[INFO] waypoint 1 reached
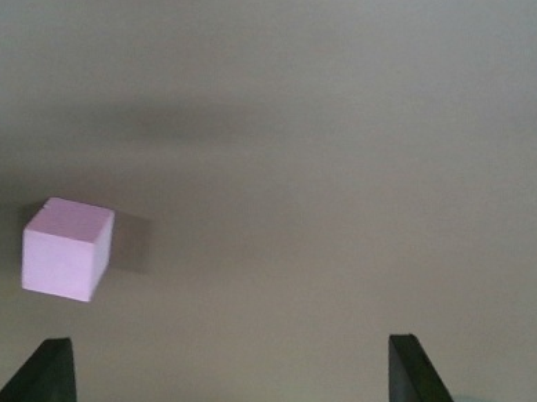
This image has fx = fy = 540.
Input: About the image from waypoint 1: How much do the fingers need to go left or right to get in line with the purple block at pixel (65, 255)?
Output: Left by 6.1 in.
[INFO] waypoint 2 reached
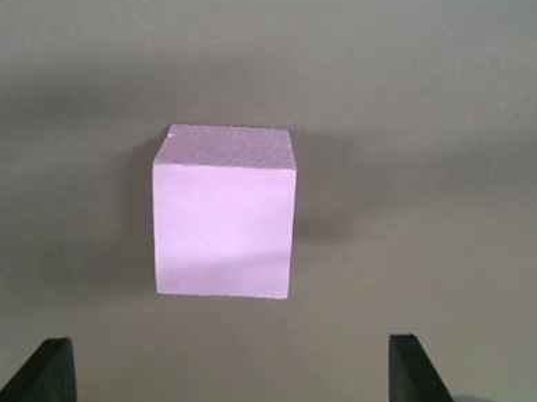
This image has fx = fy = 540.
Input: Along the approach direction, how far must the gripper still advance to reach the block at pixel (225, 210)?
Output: Around 2.1 in.
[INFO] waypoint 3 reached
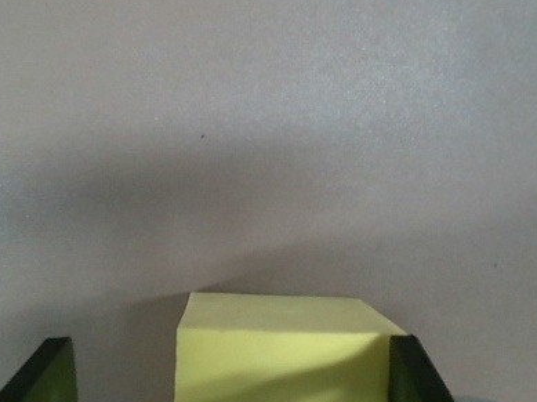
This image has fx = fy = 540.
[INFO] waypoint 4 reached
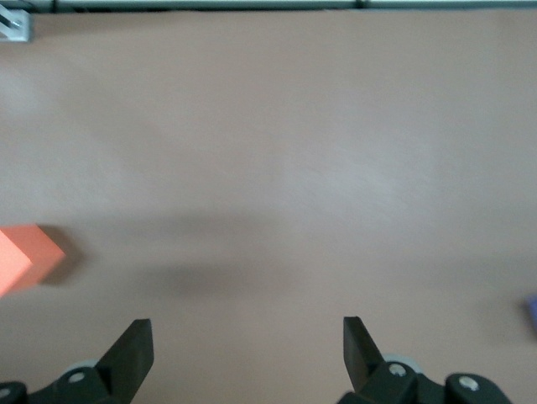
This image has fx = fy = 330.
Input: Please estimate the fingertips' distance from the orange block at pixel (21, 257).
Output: Around 14.4 in.
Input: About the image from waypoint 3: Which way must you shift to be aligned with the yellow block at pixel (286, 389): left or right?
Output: Right.
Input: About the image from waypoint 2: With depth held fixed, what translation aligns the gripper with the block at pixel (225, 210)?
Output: Left by 0.2 in, up by 1.1 in.
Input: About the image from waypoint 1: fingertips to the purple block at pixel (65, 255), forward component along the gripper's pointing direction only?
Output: Around 10.9 in.
